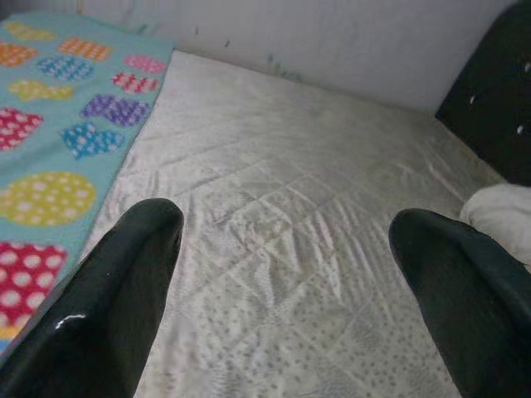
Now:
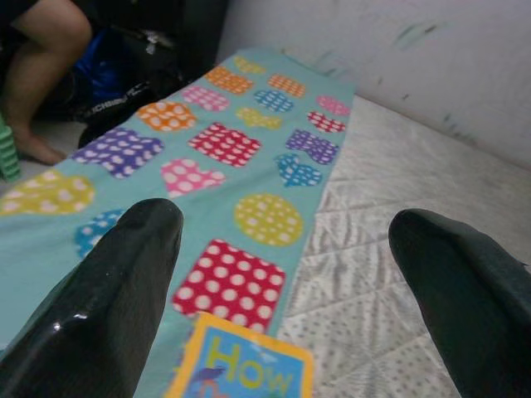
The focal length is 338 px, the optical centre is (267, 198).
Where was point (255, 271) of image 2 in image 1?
[26, 259]
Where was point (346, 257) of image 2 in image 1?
hidden
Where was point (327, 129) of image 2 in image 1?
[136, 89]
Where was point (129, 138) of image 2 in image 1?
out of view
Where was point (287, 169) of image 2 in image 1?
[78, 140]
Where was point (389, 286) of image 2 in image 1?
[200, 230]
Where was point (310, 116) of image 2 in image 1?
[116, 78]
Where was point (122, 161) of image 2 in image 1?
out of view
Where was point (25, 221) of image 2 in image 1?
out of view
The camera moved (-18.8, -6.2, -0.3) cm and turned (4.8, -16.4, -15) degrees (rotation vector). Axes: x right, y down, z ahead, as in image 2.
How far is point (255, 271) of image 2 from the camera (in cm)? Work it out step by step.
Same point in image 1: (26, 259)
Lens distortion: small
Without the rotation = (26, 259) rotated by (-4.8, 16.4, 15) degrees = (138, 233)
Disparity in x = 138 - 255 = -117 px
Pixels from centre = 138 - 267 = -129 px
Depth = (focal length * move right - pixels from centre * move ahead) / disparity = (338 * (-18.8) - (-129) * (-0.3)) / (-117) = (-6354.4 - 38.7) / (-117) = -6393.1 / (-117) = 54.6 cm
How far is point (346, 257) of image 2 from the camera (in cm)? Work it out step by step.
Same point in image 1: hidden, so can't triangulate
Depth by eye ≈ 63.9 cm
